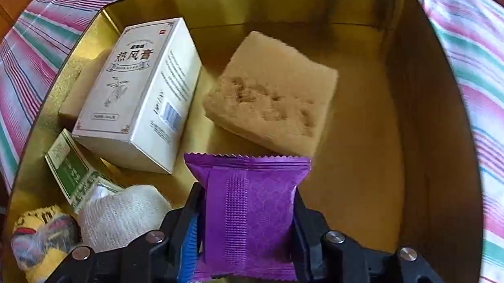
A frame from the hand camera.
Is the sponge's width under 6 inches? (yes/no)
yes
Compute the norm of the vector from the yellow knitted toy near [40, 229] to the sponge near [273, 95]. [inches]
6.8 inches
